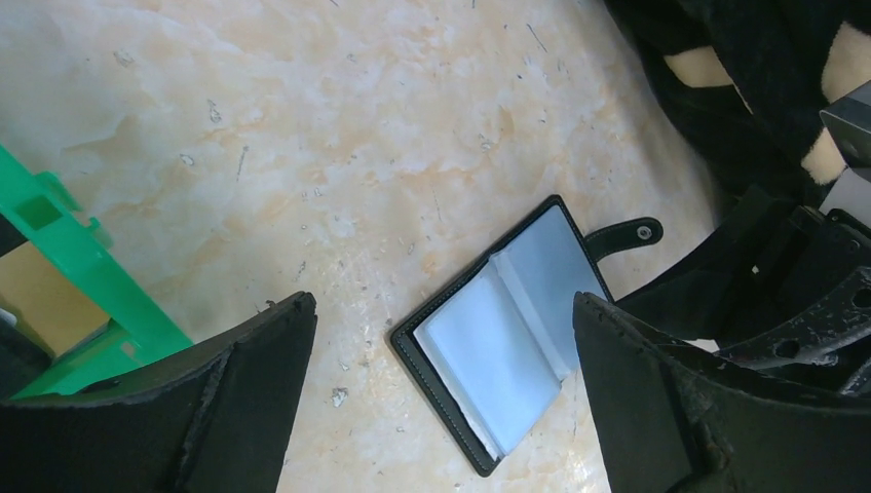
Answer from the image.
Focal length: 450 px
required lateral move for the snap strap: right
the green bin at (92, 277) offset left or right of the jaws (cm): left: 9.1
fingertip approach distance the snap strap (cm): 12.5
